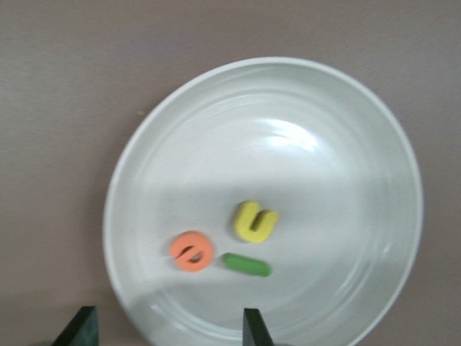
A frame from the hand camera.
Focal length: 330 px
[request] Where is the plate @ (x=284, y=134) left-right relative to the gripper fingers, and how far?
[reply] Right by 6.9 cm
[request] Would a 6.8 cm advance of the TCP along its approach vector fall short of the plate?
[reply] Nope
[request] I'd like to know the vertical offset, gripper frame, from my fingers' line to the plate.
[reply] Up by 9.8 cm
